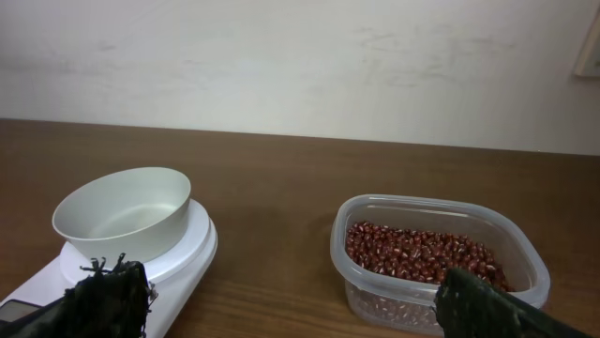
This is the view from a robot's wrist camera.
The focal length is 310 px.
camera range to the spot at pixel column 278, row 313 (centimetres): 28
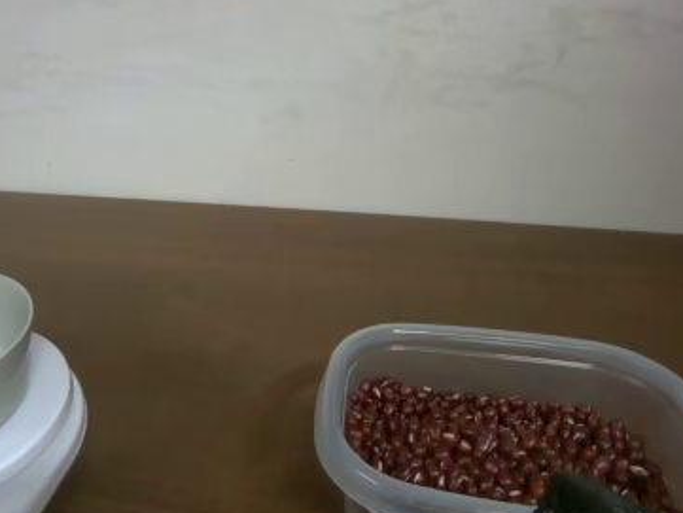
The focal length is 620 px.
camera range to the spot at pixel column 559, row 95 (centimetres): 57
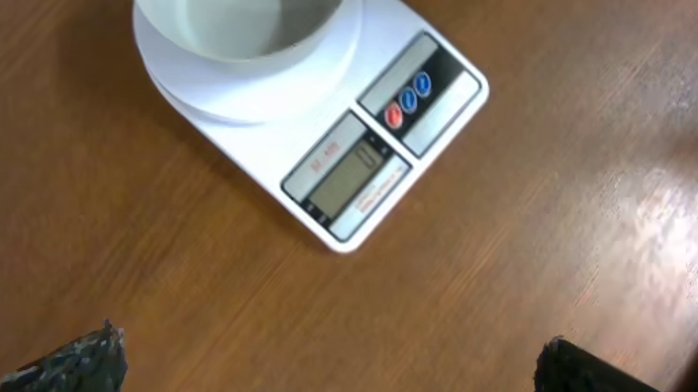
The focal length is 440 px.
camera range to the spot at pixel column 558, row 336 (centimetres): 29
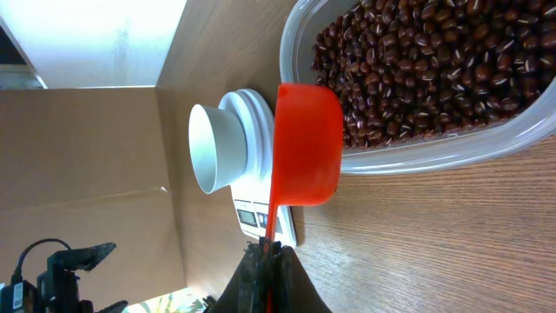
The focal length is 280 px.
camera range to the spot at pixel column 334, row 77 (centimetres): 20
